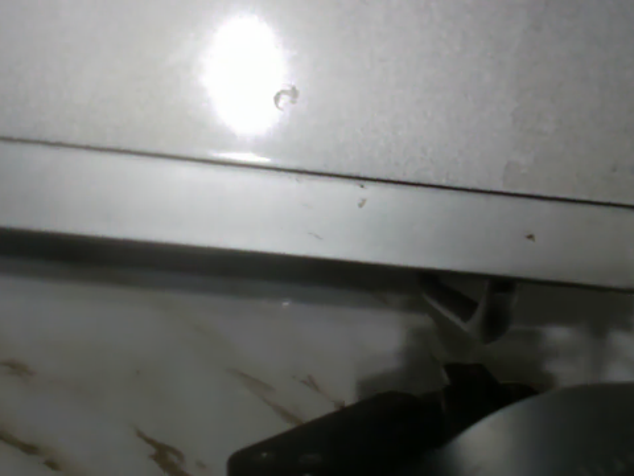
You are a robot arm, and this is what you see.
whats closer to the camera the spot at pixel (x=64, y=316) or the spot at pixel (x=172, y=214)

spot at pixel (x=172, y=214)

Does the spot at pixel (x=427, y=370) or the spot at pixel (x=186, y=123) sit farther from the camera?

spot at pixel (x=427, y=370)

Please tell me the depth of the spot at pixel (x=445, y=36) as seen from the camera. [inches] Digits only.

6.5

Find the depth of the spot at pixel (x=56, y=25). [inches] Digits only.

6.5

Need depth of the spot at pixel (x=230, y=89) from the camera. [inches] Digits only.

6.5

